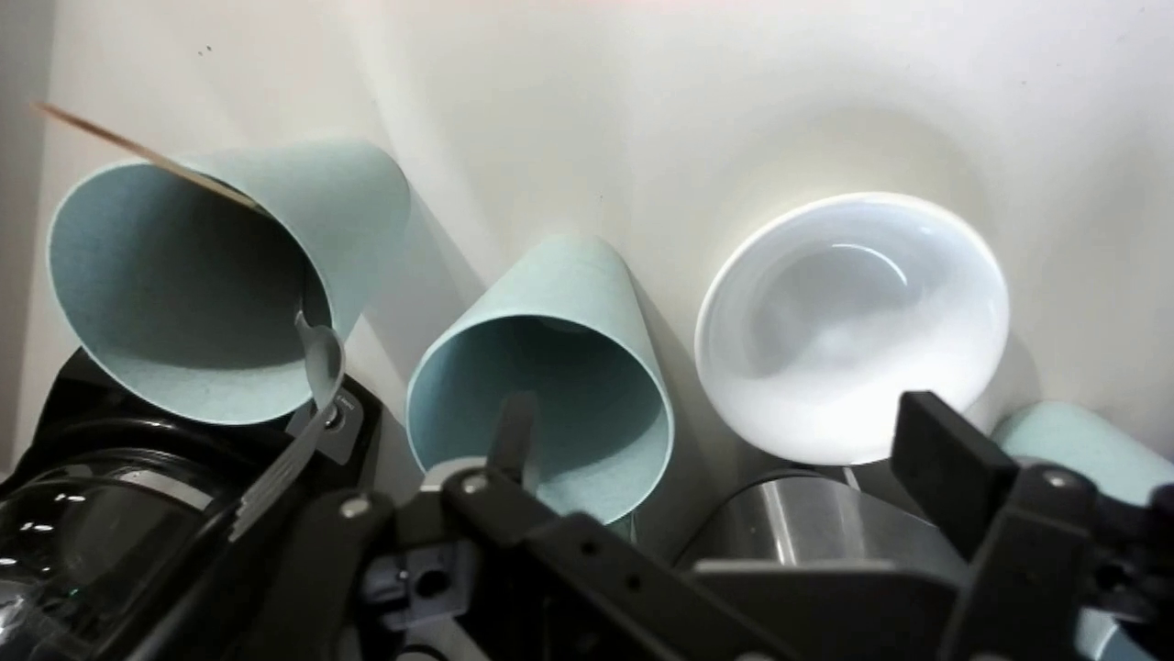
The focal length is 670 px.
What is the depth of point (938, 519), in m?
0.142
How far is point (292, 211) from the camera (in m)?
0.199
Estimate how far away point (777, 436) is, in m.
0.333
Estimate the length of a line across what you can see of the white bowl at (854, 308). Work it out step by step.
True size ≈ 13.4 cm
Edges: (715, 409), (985, 243)
Size in pixels = √((985 - 715)² + (409 - 243)²) = 317 px
